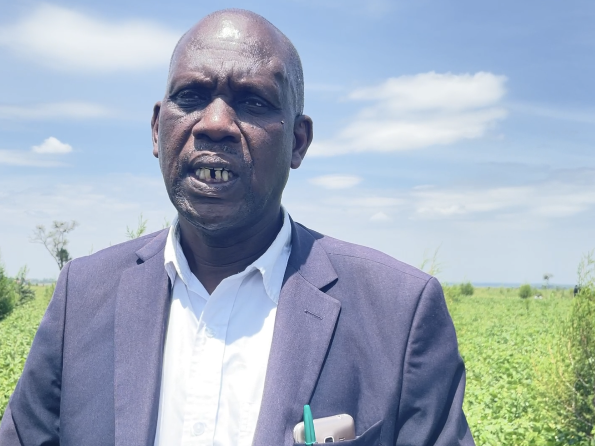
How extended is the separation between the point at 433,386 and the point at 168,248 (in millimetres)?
1026

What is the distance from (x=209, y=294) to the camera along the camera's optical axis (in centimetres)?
205

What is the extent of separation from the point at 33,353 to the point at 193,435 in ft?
2.27

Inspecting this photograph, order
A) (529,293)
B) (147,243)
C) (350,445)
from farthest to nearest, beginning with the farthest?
1. (529,293)
2. (147,243)
3. (350,445)

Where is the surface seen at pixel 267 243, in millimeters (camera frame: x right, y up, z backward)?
(-111, -74, -2159)

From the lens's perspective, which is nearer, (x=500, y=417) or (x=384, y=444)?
(x=384, y=444)

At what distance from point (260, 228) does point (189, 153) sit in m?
0.38

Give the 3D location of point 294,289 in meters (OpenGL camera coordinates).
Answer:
(-0.01, -0.23, -2.00)

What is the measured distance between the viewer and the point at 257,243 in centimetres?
212

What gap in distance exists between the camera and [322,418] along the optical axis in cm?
179

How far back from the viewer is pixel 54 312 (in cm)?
209

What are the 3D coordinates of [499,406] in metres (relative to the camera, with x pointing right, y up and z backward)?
(2.94, -2.67, -8.49)

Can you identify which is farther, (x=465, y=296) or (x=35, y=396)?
(x=465, y=296)

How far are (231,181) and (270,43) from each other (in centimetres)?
53

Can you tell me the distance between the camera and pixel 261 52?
2.01m

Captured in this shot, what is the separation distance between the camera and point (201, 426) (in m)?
1.80

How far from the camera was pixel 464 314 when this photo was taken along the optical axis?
30.1m

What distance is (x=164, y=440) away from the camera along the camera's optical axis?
6.03 feet

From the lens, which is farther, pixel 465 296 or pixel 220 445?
pixel 465 296

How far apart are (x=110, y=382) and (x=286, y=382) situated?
60 centimetres

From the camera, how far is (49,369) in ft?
6.64

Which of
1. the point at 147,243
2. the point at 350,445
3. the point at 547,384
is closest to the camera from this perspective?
the point at 350,445

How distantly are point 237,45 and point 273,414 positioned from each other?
1212mm
